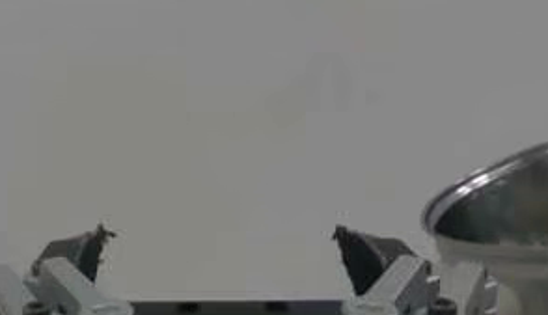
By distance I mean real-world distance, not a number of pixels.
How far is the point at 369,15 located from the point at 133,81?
0.264 metres

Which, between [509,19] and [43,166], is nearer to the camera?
[43,166]

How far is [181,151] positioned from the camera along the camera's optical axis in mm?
647

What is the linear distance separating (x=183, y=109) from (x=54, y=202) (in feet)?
0.549

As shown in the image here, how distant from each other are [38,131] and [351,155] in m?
0.335

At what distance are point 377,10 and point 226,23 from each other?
0.542 feet

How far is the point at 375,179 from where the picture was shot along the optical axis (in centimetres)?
69.2

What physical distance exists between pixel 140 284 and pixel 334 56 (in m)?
0.321

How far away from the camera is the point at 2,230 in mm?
621

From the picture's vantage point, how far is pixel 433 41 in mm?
688

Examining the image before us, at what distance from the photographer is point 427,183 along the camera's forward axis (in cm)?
70.4

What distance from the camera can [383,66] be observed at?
67.9 cm

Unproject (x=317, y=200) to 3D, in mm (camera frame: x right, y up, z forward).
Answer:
(45, -45, 683)

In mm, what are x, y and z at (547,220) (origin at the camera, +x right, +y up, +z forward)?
(214, -48, 526)

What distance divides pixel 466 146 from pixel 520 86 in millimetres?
89

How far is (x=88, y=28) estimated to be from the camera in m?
0.608

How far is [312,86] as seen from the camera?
666 millimetres

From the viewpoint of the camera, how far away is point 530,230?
0.522 m

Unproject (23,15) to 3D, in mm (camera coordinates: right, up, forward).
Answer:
(-257, 144, 591)
